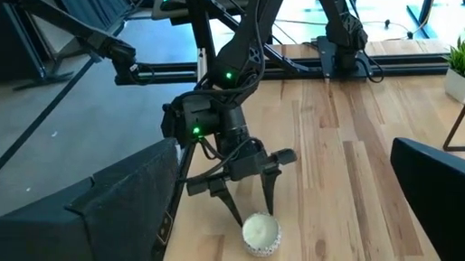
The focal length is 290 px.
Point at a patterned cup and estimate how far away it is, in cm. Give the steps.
Pixel: (260, 228)
Opposite edges: (242, 234), (280, 234)
Apparent size = 280 - 242 = 38 px
Actual size ≈ 6.0 cm
Distance = focal length × actual size / apparent size = 290 × 6.0 / 38 = 45.8 cm
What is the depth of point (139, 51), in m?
2.744
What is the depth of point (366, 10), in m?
2.984
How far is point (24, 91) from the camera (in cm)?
234.2
